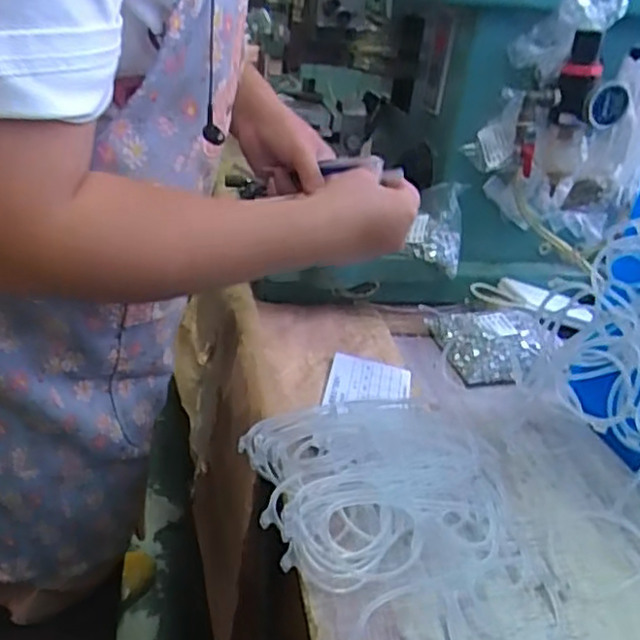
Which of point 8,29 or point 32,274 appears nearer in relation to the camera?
point 8,29

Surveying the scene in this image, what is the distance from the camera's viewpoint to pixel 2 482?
532mm

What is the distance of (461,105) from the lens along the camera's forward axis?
0.730 meters

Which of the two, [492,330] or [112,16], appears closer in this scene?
[112,16]

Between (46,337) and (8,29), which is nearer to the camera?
(8,29)

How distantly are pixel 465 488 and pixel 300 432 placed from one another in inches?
4.76

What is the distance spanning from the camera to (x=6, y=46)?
0.921 feet

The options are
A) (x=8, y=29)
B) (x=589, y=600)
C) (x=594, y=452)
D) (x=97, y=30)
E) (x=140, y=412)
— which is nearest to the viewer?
(x=8, y=29)

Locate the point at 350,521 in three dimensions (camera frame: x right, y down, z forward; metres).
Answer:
(0.019, 0.132, 0.432)

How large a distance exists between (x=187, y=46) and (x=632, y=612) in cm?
44.7

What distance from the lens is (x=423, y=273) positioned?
706 mm

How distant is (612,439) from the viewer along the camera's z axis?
481 mm

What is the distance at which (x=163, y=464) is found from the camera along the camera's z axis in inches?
57.15

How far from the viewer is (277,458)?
0.464 metres

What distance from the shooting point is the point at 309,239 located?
46.9 centimetres

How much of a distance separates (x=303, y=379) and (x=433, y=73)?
1.342ft

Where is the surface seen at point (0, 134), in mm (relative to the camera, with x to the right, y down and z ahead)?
(-154, -89, 306)

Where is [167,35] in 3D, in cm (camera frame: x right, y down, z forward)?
(-9.1, -17.0, 38.8)

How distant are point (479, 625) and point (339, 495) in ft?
0.360

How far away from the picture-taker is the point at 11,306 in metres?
0.456

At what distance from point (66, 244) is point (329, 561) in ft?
0.812

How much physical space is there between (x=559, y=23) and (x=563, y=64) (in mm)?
41

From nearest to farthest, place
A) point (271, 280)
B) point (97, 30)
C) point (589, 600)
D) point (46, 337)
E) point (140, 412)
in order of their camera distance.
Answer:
point (97, 30) → point (589, 600) → point (46, 337) → point (140, 412) → point (271, 280)
